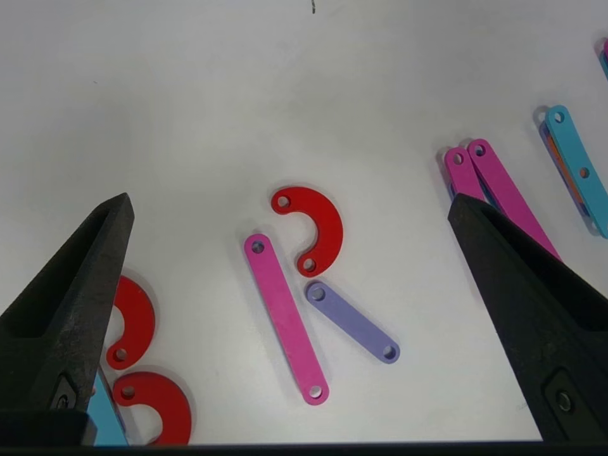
Prompt: What's the distance to point (581, 182) from the camera position?
Response: 0.355 metres or so.

Prompt: Can you estimate how far point (104, 401) is from point (159, 146)?
Response: I'd say 0.183 metres.

Prompt: Of point (432, 280) and point (104, 401), which sits deeper in the scene?
Response: Point (432, 280) lies farther out.

